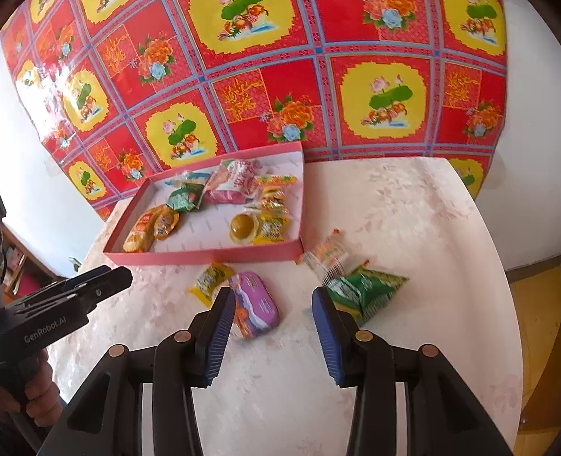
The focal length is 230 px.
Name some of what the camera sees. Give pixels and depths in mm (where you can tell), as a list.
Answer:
- yellow pouch (211,282): 202 mm
- green triangular pack (367,287): 144 mm
- purple tub (256,304): 178 mm
- clear wrapper (325,254)

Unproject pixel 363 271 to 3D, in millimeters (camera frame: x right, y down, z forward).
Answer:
(64, 33, 164)

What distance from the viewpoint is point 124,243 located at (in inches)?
11.67

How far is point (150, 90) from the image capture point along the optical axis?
0.795ft

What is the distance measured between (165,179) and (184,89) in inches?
6.77

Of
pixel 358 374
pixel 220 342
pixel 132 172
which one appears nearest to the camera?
pixel 358 374

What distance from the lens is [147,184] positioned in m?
0.36

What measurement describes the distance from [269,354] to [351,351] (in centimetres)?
11.5

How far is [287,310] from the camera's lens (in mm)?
186

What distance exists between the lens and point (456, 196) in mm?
214

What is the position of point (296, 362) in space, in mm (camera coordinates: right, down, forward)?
(13, 104, 154)

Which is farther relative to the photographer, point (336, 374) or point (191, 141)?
point (191, 141)

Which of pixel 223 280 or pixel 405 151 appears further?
pixel 405 151

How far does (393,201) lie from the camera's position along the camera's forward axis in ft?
0.76

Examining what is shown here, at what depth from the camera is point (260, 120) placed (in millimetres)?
282

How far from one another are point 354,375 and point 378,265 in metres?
0.14

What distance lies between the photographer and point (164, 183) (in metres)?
0.37

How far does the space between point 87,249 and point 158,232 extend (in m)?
0.70
